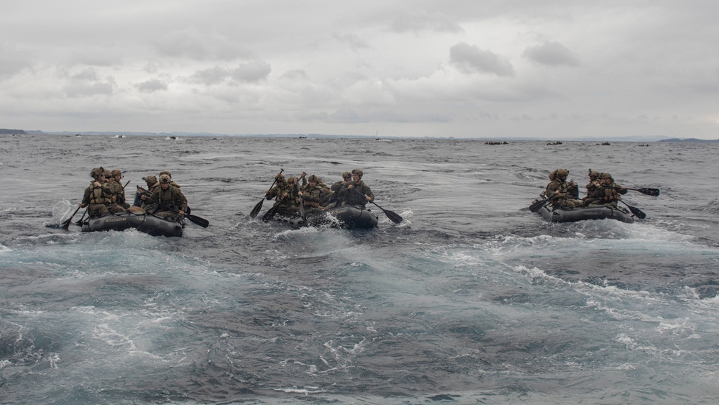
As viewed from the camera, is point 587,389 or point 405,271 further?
point 405,271

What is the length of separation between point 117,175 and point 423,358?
45.1ft

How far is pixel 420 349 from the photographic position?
10.1 meters

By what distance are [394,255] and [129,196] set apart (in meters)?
18.9

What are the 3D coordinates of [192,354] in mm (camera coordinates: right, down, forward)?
(-2763, 2508, 9820)

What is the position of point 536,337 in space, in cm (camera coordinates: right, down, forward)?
(316, 241, 1059)

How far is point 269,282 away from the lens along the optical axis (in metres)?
14.1

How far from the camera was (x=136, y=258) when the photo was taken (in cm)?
1573

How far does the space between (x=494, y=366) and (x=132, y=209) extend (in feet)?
43.4

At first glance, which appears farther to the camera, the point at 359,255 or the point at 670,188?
the point at 670,188

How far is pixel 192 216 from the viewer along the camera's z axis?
20188 millimetres

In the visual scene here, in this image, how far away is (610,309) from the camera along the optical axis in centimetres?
1202

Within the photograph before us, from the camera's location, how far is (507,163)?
63.2 m

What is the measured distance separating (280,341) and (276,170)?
39.8 m

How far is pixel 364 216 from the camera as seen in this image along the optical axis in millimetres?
19969

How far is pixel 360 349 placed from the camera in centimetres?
1009

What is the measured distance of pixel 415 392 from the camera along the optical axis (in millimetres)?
8570

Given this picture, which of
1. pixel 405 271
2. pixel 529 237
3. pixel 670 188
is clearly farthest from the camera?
pixel 670 188

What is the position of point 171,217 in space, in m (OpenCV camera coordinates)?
(-6.18, 0.50, 19.53)

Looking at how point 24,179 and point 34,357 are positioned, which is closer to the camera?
point 34,357

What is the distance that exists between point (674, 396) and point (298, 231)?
43.7 ft

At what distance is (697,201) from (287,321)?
2619 centimetres

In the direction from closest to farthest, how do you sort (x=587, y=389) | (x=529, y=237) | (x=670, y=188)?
(x=587, y=389) < (x=529, y=237) < (x=670, y=188)
